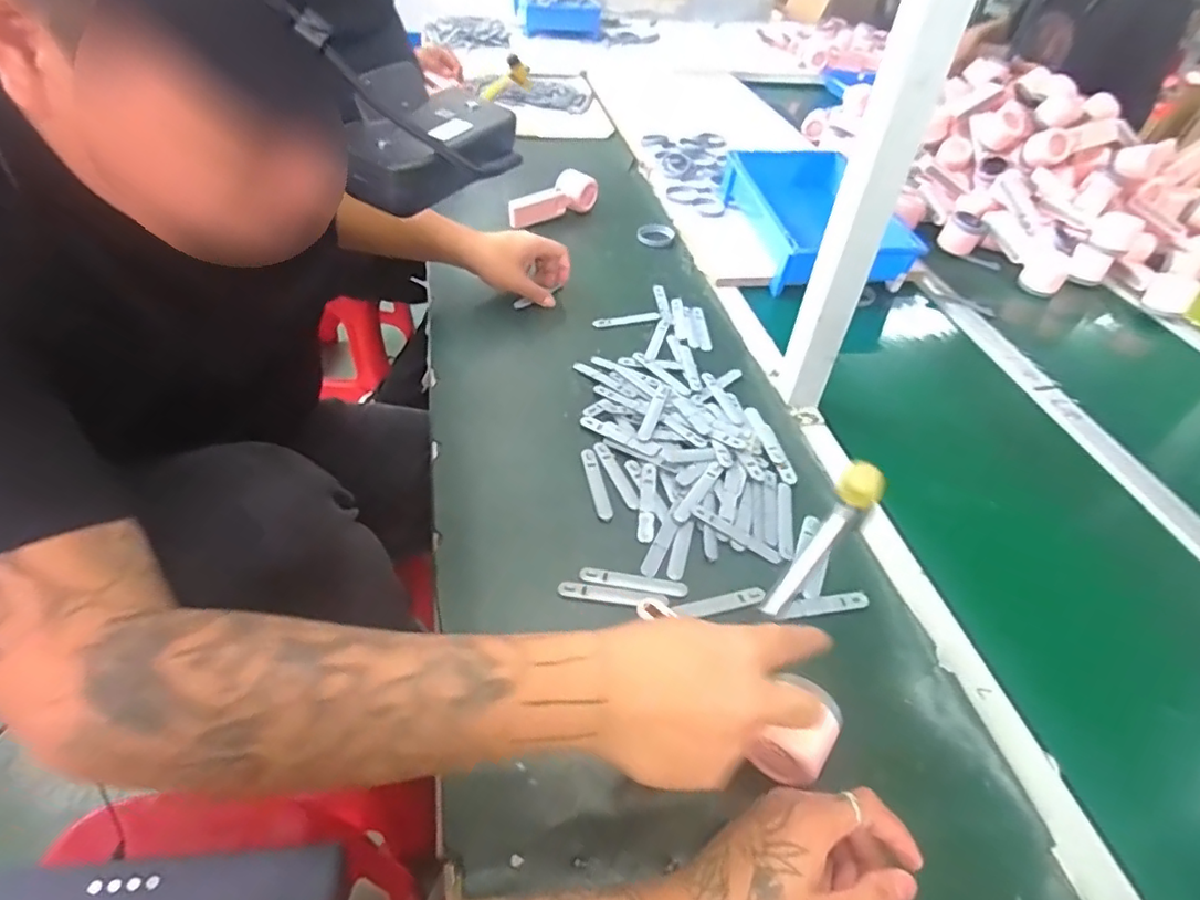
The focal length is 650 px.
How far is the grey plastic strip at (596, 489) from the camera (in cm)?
66.0
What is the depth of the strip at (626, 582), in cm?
57.7
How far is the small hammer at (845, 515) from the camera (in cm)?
41.5
